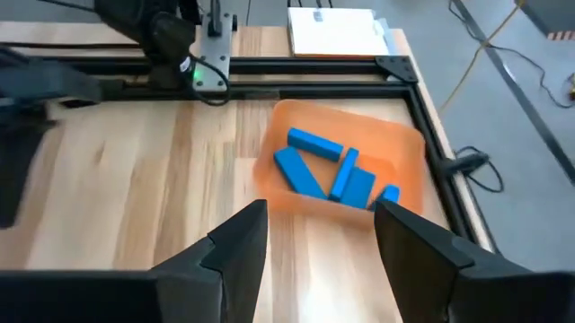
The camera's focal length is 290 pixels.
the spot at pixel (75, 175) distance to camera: 369 mm
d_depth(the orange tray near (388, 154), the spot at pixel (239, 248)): 332 mm
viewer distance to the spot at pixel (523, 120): 1681 mm
